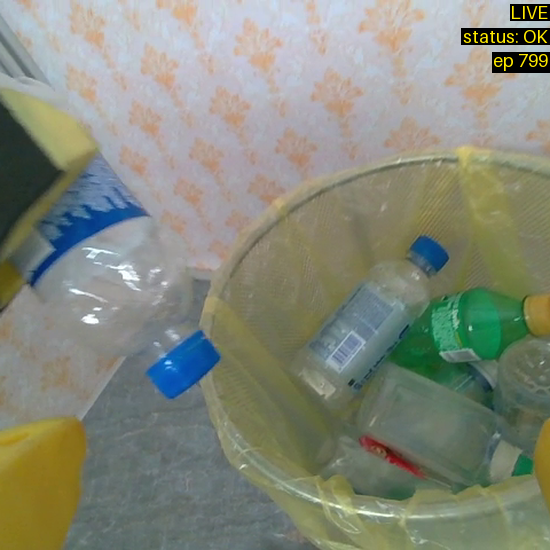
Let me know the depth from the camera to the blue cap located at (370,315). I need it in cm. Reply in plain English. Looks like 35.7 centimetres.
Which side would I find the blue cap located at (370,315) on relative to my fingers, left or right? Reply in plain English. From what I can see, right.
